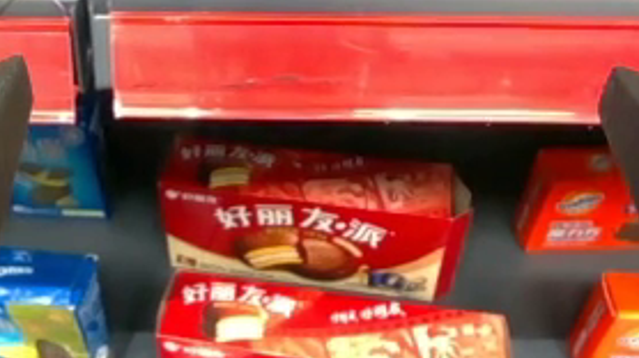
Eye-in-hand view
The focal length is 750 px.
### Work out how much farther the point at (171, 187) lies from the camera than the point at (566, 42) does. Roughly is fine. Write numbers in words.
twelve inches

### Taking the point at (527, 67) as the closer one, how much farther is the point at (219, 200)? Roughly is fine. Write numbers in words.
twelve inches

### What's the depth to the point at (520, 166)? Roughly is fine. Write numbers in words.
thirty inches

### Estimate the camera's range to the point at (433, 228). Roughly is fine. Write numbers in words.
twenty-three inches

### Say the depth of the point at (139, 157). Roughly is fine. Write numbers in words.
twenty-nine inches

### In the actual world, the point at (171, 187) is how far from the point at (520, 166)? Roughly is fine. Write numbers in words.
fourteen inches

